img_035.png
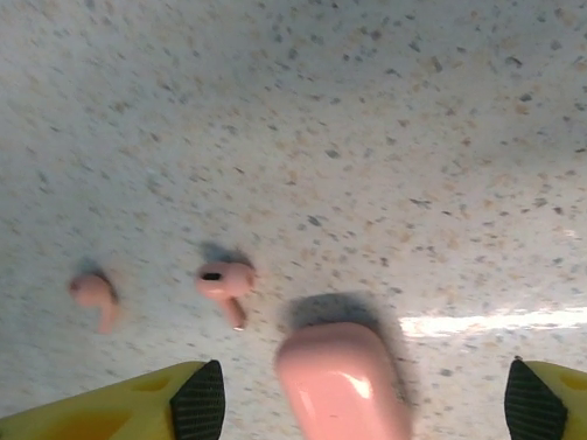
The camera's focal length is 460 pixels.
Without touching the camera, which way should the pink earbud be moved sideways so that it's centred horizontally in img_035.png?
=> Right
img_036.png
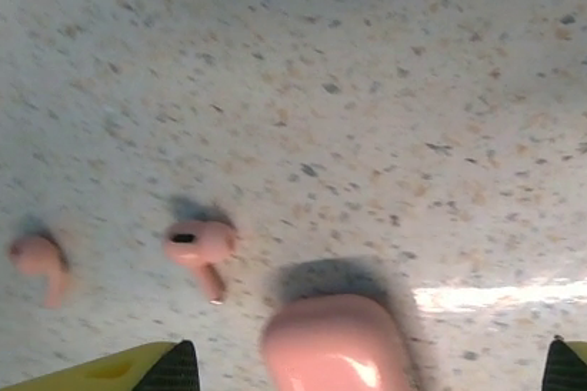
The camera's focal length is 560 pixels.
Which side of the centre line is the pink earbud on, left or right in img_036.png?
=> Left
